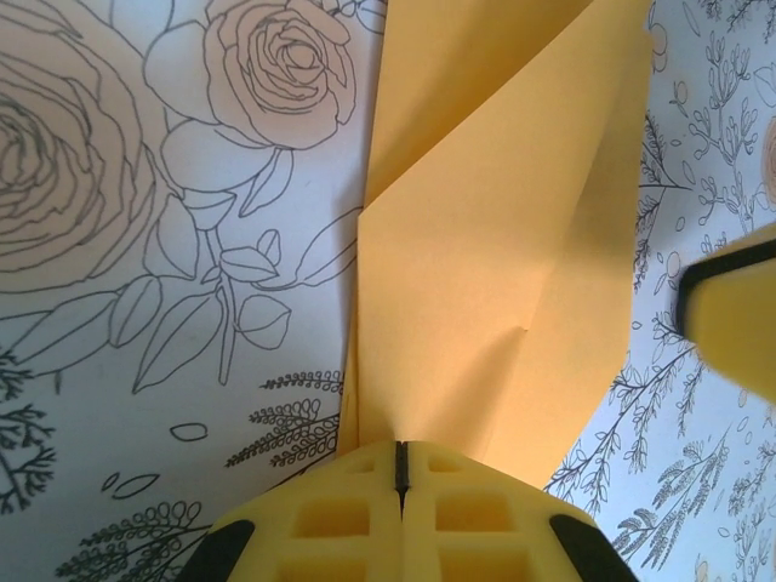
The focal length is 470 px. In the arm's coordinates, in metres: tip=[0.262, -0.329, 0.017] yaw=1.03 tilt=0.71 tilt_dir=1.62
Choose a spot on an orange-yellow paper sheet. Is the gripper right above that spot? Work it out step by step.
Orange-yellow paper sheet: pixel (491, 314)
Spot straight below the gripper: (391, 459)
Offset right in the picture ≈ 0.024 m
Offset up in the picture ≈ 0.028 m
Picture right, in the arm's axes = (cos(yaw), sin(yaw)) = (cos(1.03), sin(1.03)) = (0.515, 0.857)
Picture up, in the arm's axes = (-sin(yaw), cos(yaw)) = (-0.857, 0.515)
Move = offset right × picture right + offset up × picture up = 0.024 × (0.515, 0.857) + 0.028 × (-0.857, 0.515) = (-0.012, 0.035) m
New position = tip + move = (0.262, -0.329) + (-0.012, 0.035) = (0.250, -0.294) m
Distance to move = √((-0.012)² + 0.035²) = 0.037 m
Lined up (within 0.02 m)? 0.037 ≥ 0.02, so no
